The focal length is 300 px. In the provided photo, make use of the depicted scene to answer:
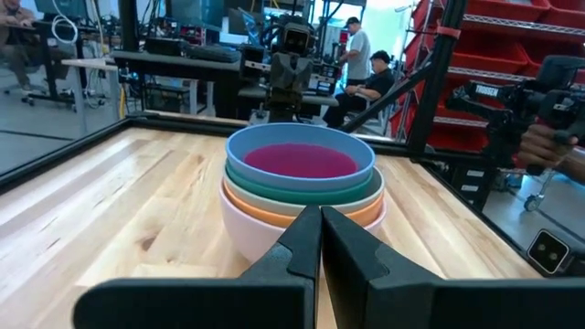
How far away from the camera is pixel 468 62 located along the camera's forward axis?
2.082 m

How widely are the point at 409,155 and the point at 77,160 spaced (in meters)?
0.739

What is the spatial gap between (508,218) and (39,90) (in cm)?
548.1

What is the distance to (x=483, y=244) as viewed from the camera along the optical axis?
17.15 inches

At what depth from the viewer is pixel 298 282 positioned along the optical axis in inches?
1.37

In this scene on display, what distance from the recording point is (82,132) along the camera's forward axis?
2.795 metres

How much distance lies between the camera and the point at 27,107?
363.4 cm

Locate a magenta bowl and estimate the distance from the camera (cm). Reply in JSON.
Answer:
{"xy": [297, 159], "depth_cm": 35.3}

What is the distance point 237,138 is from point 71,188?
11.91 inches

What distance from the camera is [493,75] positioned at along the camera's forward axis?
83.80 inches

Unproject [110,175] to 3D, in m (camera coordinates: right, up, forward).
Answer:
(-0.309, -0.014, 0.491)

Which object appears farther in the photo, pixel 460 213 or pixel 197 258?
pixel 460 213

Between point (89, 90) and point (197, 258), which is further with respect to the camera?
point (89, 90)

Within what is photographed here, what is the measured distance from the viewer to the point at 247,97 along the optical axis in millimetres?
1039

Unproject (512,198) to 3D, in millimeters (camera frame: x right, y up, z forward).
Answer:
(2244, -321, 3025)

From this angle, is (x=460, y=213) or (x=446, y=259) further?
(x=460, y=213)

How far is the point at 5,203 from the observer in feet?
1.272

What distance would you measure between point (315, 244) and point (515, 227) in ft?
10.069
